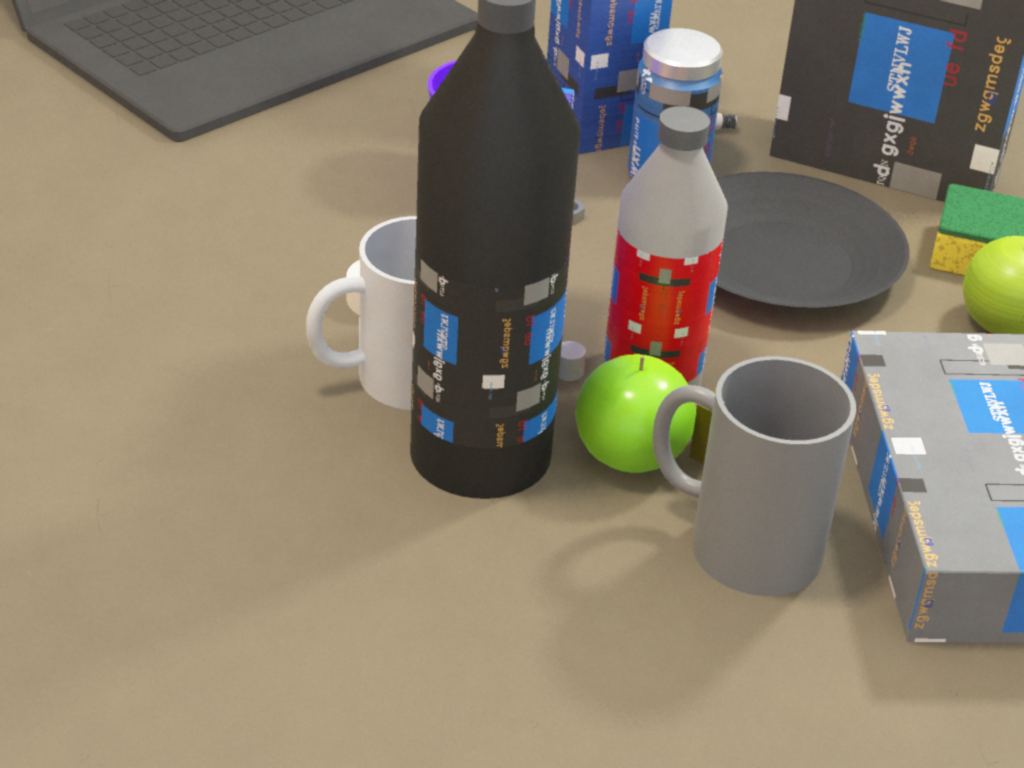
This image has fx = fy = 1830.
what is distance between the cap seen at (572, 361) and the plate seen at (806, 241)
(in inches) Roughly is fine.
10 inches
what is distance between the mug seen at (761, 476) and the surface at (584, 357)
(in inches) Roughly is fine.
9 inches
what is distance between the bottle seen at (668, 251) and the surface at (782, 27)
(in inches) Roughly is fine.
23 inches
what is distance between the surface at (685, 116) and the surface at (37, 69)
(in inches) Roughly is fine.
25 inches
